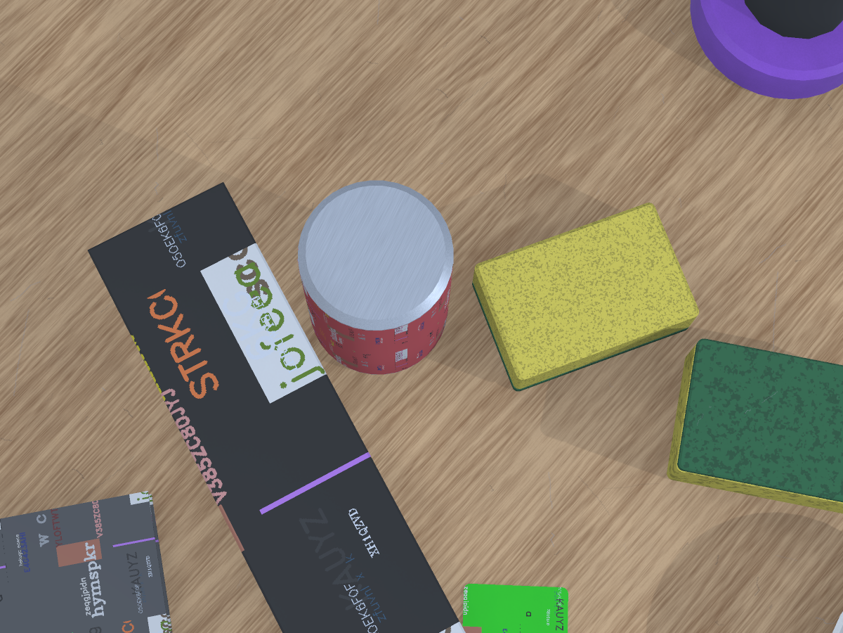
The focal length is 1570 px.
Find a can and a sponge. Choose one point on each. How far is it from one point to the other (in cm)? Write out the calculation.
Can: pixel (376, 276), depth ≈ 73.8 cm
Sponge: pixel (584, 296), depth ≈ 81.6 cm
Gap in the image plane ≈ 10.6 cm
Depth gap = 81.6 - 73.8 = 7.8 cm
Total distance = √(gap in the image plane² + depth gap²) = √(10.6² + 7.8²) = 13.2 cm
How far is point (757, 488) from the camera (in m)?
0.800
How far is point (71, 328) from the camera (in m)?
0.844
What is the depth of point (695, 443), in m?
0.792
